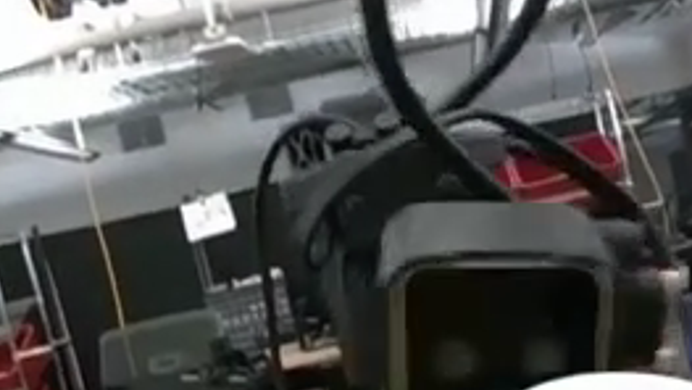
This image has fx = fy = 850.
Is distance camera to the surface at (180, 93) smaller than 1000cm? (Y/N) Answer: Y
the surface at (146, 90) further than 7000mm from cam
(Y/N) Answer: N
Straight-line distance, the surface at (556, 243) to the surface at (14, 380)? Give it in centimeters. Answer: ~442.3cm
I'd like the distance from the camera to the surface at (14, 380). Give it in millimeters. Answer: ~4237mm
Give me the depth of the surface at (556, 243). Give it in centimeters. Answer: ~17.7cm
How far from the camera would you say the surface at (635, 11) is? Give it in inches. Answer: ~185.3in
